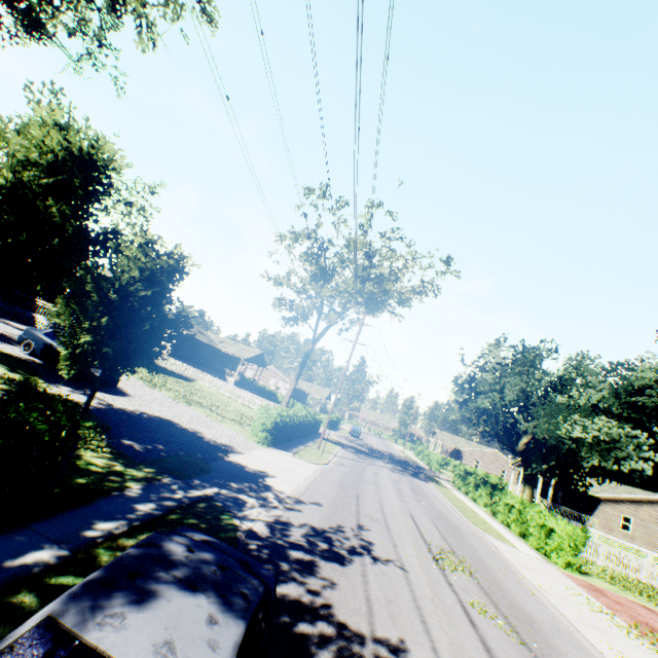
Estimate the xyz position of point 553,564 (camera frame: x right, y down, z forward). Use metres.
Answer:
(11.14, 11.70, 16.31)

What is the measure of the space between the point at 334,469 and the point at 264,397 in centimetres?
3792

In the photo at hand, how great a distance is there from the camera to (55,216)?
9469 mm

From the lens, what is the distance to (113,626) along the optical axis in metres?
2.32

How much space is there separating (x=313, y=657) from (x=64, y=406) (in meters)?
6.19

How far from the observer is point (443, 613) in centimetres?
770

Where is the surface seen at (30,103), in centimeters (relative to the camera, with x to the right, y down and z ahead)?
(-935, -707, 1030)

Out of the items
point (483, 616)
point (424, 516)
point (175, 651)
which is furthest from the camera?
point (424, 516)

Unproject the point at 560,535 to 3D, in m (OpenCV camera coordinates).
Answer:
(11.97, 10.64, 16.98)

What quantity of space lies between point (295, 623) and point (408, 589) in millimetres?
3982

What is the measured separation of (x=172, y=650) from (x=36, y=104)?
48.4 feet

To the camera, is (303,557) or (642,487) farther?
(642,487)

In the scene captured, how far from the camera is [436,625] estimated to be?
7.06 metres

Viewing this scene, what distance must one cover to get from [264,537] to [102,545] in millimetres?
3753

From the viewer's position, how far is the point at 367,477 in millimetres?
21875

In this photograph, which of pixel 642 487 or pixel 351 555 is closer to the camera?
pixel 351 555

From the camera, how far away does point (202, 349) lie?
4738 centimetres

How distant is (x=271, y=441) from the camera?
19.3m

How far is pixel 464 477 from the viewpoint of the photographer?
3284 cm

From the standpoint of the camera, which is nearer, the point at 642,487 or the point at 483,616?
the point at 483,616

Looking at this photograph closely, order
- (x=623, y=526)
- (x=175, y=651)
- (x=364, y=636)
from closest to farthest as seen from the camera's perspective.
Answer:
1. (x=175, y=651)
2. (x=364, y=636)
3. (x=623, y=526)

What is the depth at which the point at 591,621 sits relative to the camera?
34.6ft

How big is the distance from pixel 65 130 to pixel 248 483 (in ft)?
43.0
